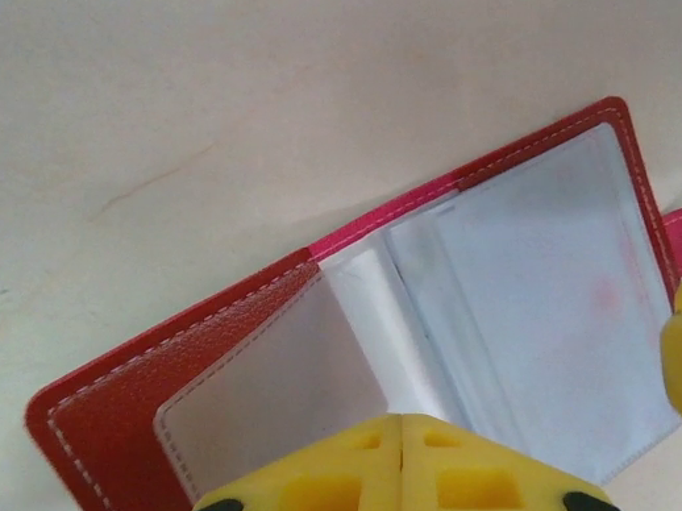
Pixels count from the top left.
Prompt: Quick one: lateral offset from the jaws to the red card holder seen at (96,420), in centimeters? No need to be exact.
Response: 6 centimeters to the left

